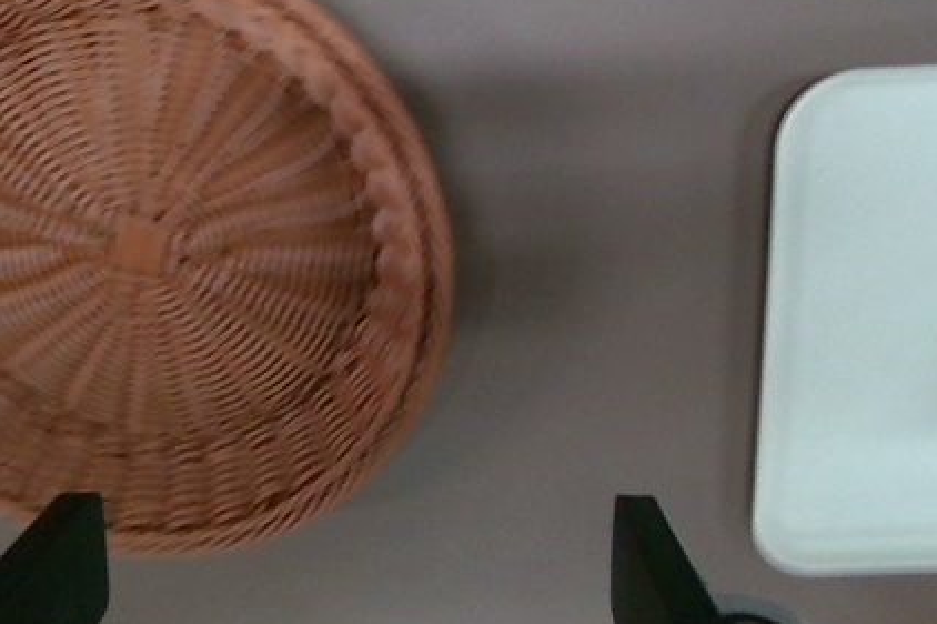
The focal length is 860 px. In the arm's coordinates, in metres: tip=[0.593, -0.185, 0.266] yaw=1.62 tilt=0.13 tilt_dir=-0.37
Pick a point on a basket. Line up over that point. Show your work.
Basket: pixel (112, 229)
Spot straight below the gripper: (421, 222)
Offset right in the picture: about -0.151 m
Offset up in the picture: about -0.016 m
Picture right, in the arm's axes = (cos(yaw), sin(yaw)) = (cos(1.62), sin(1.62)) = (-0.049, 0.999)
Picture up, in the arm's axes = (-sin(yaw), cos(yaw)) = (-0.999, -0.049)
Move = offset right * picture right + offset up * picture up = -0.151 * (-0.049, 0.999) + (-0.016) * (-0.999, -0.049) = (0.023, -0.150) m
New position = tip + move = (0.593, -0.185) + (0.023, -0.150) = (0.616, -0.335) m
Length of the move = sqrt(0.023^2 + (-0.150)^2) = 0.152 m
Lined up already (within 0.02 m)? 0.152 >= 0.02, so no
